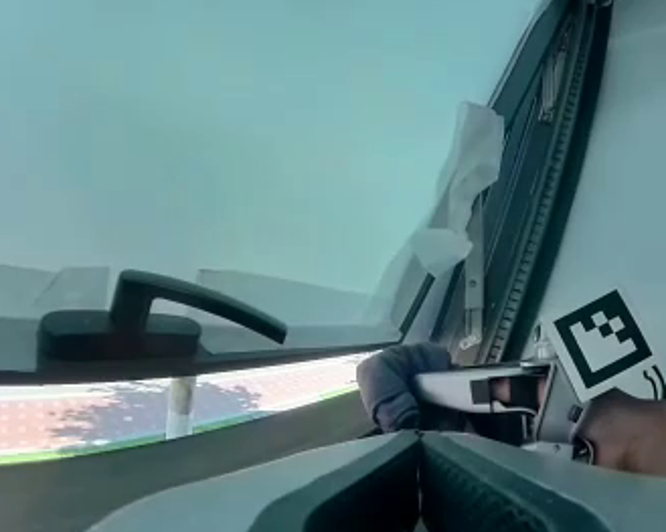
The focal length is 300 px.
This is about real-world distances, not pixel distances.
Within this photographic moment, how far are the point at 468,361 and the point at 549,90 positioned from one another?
482 millimetres

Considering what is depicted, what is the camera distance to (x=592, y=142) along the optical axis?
1.232 feet

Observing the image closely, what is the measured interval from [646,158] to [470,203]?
31.1cm

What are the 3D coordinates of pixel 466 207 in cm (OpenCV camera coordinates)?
(19.3, -9.0, 41.8)

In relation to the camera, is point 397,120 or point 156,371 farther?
point 397,120

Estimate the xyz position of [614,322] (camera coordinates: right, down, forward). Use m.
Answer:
(0.176, 0.036, 0.140)

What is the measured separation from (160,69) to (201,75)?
0.029m

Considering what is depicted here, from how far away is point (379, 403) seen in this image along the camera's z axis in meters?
0.242

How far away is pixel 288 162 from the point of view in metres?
0.283

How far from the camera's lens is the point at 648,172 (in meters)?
0.306

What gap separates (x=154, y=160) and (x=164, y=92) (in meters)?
0.048

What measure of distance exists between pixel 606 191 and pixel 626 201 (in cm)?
3.7

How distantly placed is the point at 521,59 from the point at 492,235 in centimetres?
32.4

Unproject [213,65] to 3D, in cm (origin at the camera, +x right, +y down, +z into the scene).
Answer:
(-9.2, -14.3, 20.5)

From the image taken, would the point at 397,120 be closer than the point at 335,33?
No

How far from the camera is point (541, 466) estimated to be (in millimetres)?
63

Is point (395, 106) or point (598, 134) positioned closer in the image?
point (395, 106)

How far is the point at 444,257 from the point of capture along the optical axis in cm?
40.5

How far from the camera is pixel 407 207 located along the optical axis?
416 millimetres

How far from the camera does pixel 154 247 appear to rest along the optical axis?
0.777 ft

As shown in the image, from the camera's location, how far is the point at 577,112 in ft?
1.196

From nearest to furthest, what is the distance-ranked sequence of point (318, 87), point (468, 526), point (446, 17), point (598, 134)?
point (468, 526), point (318, 87), point (446, 17), point (598, 134)

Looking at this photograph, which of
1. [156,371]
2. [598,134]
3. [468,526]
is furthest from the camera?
[598,134]
